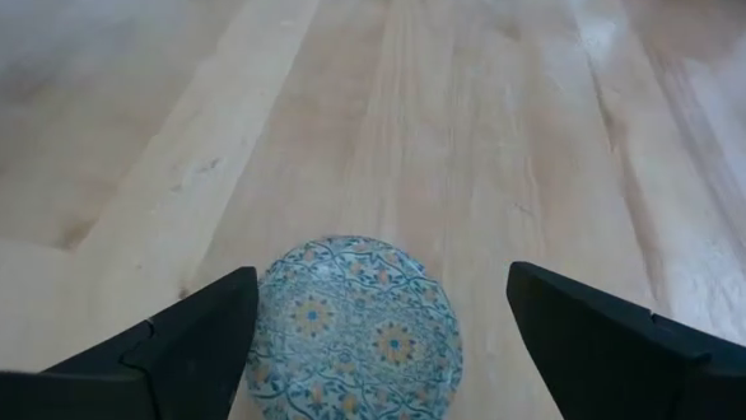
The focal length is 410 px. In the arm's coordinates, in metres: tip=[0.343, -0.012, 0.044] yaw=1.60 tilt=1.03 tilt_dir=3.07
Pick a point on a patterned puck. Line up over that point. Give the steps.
Patterned puck: pixel (354, 334)
Where the gripper would land: (372, 295)
Gap right in the picture: about -0.005 m
Gap up in the picture: about -0.012 m
Picture right, in the arm's axes = (cos(yaw), sin(yaw)) = (cos(1.60), sin(1.60)) = (-0.029, 1.000)
Picture up, in the arm's axes = (-sin(yaw), cos(yaw)) = (-1.000, -0.029)
Move = gap right * picture right + gap up * picture up = -0.005 * (-0.029, 1.000) + (-0.012) * (-1.000, -0.029) = (0.012, -0.005) m
Goal = tip + move = (0.343, -0.012) + (0.012, -0.005) = (0.355, -0.017) m
Distance to move = sqrt(0.012^2 + (-0.005)^2) = 0.013 m
Lined up before the move (within 0.02 m)? 0.013 < 0.02, so yes
